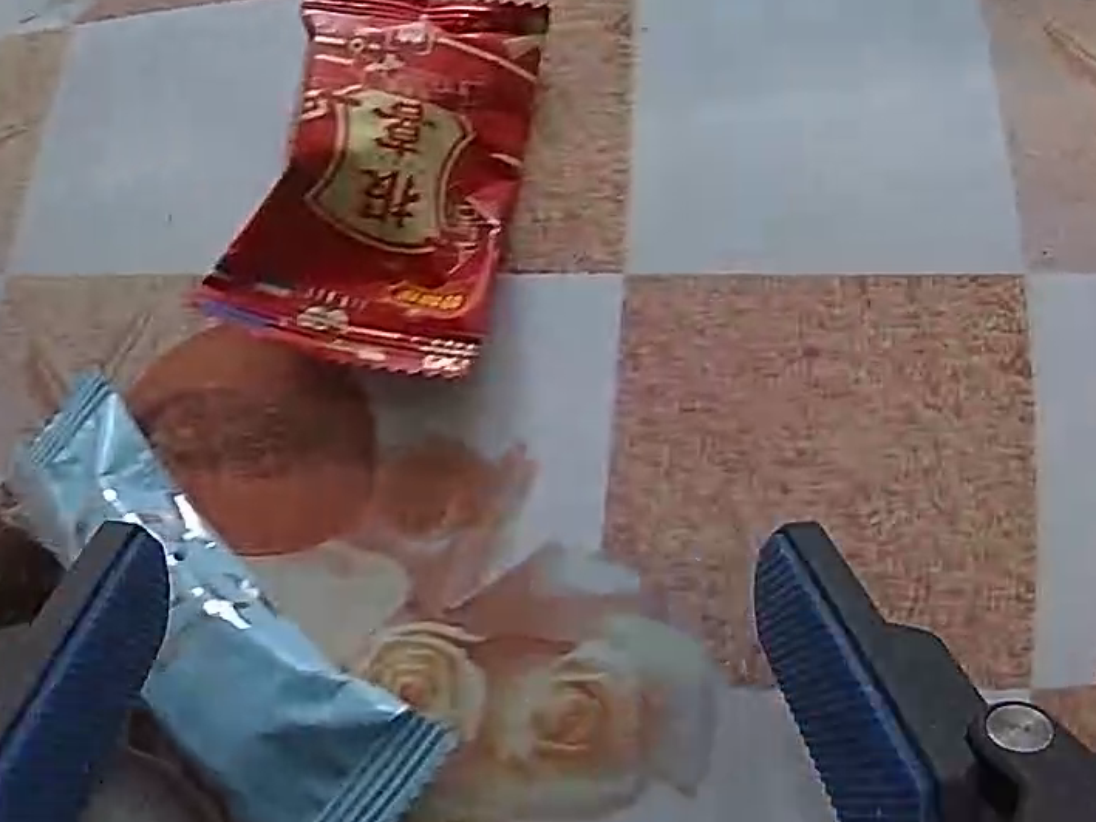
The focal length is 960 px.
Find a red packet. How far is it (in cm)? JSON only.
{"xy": [390, 186], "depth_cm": 15.0}
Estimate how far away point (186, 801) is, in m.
0.138
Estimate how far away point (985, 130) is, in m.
0.141
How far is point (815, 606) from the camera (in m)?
0.095
